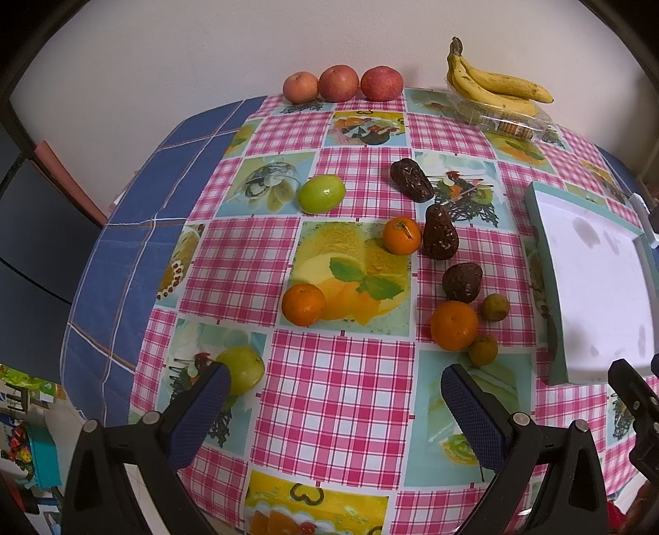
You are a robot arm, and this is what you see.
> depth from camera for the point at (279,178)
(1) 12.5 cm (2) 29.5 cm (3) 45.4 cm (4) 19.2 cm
2
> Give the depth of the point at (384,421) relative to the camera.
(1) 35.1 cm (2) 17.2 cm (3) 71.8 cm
2
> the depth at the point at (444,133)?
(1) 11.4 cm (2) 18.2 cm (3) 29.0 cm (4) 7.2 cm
3
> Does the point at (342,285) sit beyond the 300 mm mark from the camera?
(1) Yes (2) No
2
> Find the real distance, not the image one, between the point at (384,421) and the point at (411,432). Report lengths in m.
0.024 m
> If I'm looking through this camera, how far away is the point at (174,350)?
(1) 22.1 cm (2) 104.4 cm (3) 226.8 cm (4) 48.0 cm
1
